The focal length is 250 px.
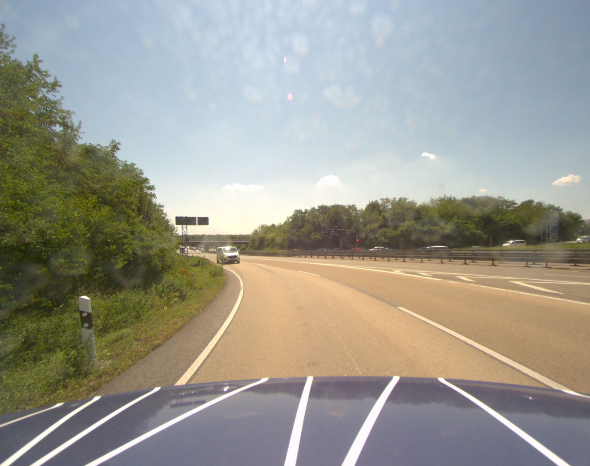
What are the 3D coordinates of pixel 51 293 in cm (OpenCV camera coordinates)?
(-581, 147, 645)

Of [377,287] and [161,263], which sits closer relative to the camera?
[377,287]

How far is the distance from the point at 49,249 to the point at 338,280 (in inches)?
375

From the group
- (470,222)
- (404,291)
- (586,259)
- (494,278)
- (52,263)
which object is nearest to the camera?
(52,263)

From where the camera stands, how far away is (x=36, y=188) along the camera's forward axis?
676 cm

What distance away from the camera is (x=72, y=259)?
725 centimetres

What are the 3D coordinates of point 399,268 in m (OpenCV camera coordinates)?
(7.19, 2.42, 16.66)

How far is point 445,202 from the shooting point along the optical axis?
244 ft

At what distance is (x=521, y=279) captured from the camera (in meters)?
10.2

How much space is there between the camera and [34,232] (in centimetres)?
584

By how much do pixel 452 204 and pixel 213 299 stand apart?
83870 mm

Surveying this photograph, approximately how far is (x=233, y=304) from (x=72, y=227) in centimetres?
524

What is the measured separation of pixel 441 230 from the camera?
6681 cm

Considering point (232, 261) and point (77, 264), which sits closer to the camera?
point (77, 264)

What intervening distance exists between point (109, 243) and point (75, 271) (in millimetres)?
2948

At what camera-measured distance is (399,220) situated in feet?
243

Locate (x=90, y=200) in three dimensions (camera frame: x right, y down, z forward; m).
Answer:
(-6.59, -1.01, 8.85)

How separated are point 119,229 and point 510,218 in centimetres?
8904

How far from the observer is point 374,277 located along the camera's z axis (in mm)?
12127

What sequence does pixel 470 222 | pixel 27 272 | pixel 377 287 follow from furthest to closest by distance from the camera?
pixel 470 222, pixel 377 287, pixel 27 272

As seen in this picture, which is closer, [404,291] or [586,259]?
[404,291]

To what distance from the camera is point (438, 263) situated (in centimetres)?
2122

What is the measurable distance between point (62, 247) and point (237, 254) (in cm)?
2334
